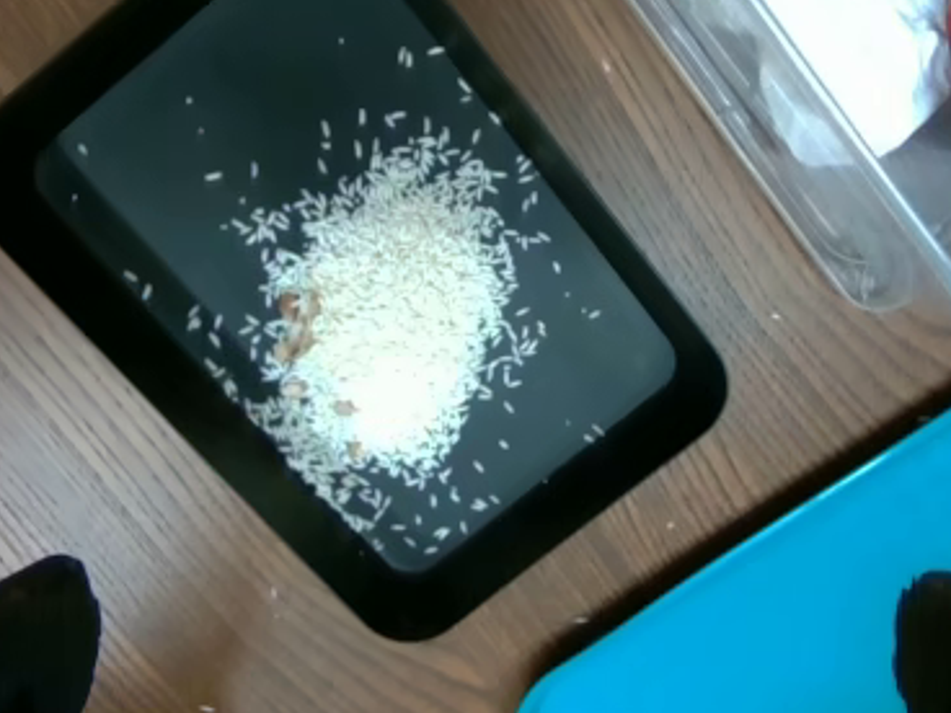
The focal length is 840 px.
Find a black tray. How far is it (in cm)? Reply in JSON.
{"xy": [272, 21], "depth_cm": 34.0}
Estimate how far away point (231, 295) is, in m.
0.36
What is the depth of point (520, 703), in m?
0.41
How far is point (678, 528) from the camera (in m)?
0.40
